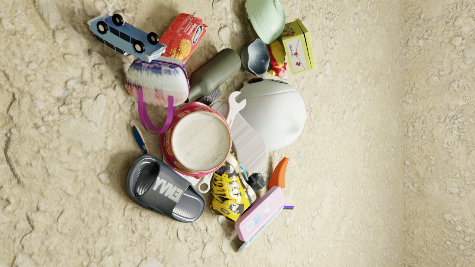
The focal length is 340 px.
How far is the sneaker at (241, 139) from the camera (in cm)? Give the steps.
Edges: (225, 102), (260, 172)
Physical span across the line of sight ~ 21.6 cm
Span in pixels = sqrt((260 - 225)**2 + (172 - 102)**2) = 78 px
Distance from the camera = focal length * physical span / span in pixels = 340 * 21.6 / 78 = 94.2 cm
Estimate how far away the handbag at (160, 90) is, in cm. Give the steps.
Edges: (160, 56), (159, 134)
Physical span across the line of sight ~ 16.7 cm
Span in pixels = sqrt((160 - 159)**2 + (134 - 56)**2) = 78 px
Distance from the camera = focal length * physical span / span in pixels = 340 * 16.7 / 78 = 72.8 cm
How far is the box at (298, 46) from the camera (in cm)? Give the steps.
Edges: (291, 22), (302, 71)
Physical span across the line of sight ~ 16.4 cm
Span in pixels = sqrt((302 - 291)**2 + (71 - 22)**2) = 50 px
Distance from the camera = focal length * physical span / span in pixels = 340 * 16.4 / 50 = 111.5 cm
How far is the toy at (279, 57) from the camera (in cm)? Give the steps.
Edges: (277, 40), (280, 78)
Physical span across the line of sight ~ 12.5 cm
Span in pixels = sqrt((280 - 277)**2 + (78 - 40)**2) = 38 px
Distance from the camera = focal length * physical span / span in pixels = 340 * 12.5 / 38 = 111.8 cm
